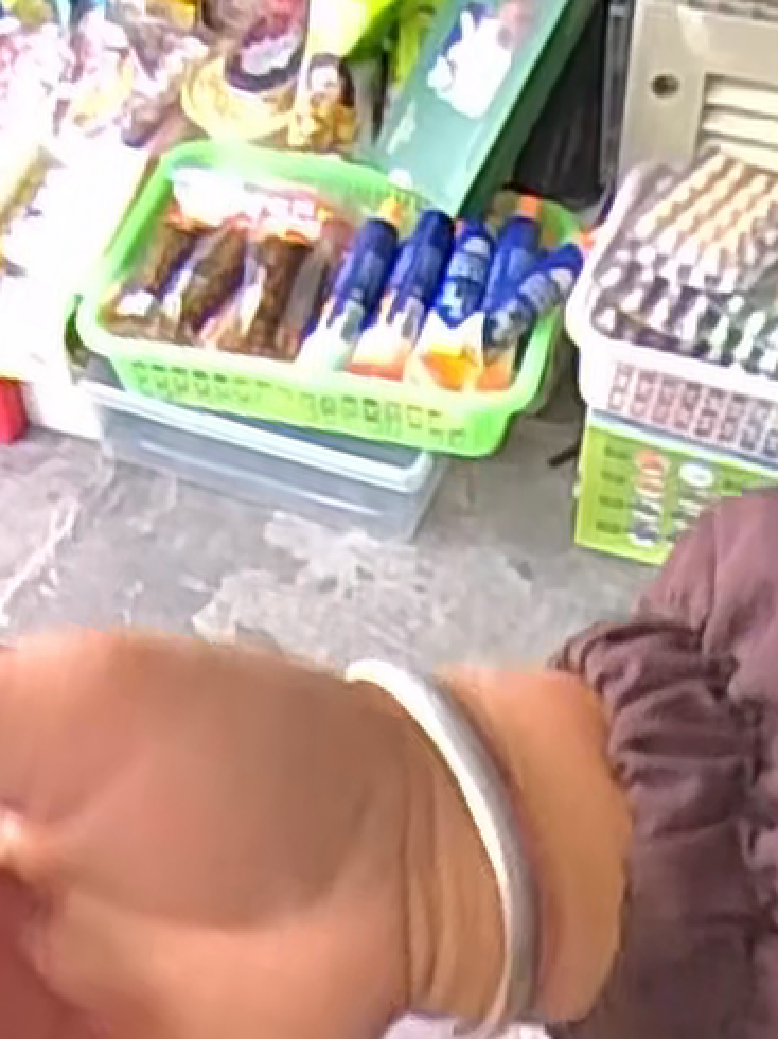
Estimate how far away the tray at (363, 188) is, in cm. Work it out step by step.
Edge pixels: (103, 252), (559, 339)
True size ~ 28.8 cm
Size in the image = sqrt((559 - 103)**2 + (339 - 252)**2) = 464 px
Focal length ~ 1690 px
Distance from the camera = focal length * true size / size in the image = 1690 * 28.8 / 464 = 104.9 cm
